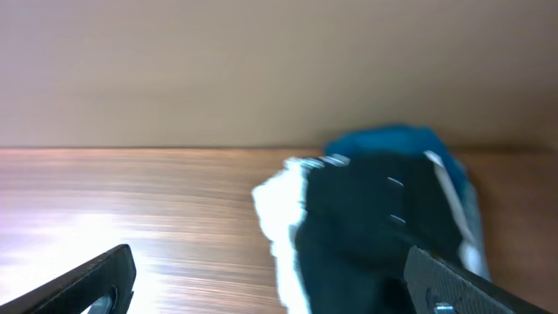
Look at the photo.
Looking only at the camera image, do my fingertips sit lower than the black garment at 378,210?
yes
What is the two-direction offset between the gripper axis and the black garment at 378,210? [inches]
right 4.2in; down 4.1in
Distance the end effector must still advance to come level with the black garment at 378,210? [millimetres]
174mm
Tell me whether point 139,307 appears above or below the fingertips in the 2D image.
below
